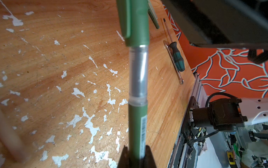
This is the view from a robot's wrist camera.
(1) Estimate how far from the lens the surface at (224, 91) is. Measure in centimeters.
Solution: 63.8cm.
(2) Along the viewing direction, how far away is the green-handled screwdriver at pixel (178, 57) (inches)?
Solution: 17.4in.
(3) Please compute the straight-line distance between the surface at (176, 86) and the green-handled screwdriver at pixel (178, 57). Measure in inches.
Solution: 4.0in.
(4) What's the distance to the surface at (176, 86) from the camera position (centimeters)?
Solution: 42.2cm.
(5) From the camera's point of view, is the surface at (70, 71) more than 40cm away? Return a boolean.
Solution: False
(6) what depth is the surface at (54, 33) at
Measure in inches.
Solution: 6.8in.
